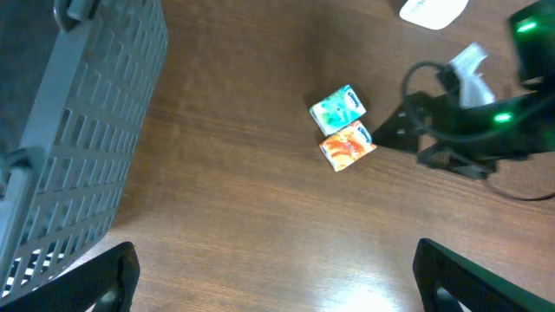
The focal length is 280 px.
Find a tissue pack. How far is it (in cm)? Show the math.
Location: (340, 109)
Endpoints: (317, 123), (357, 98)
Size in the image = √((357 - 317)² + (123 - 98)²) = 47 px
True size ≈ 7.6 cm
Distance = focal length × true size / size in the image = 280 × 7.6 / 47 = 45.3 cm
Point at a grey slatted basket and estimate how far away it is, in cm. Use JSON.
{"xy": [81, 131], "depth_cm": 23.9}
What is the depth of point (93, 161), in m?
0.279
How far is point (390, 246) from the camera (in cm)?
47.4
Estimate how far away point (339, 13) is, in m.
0.491
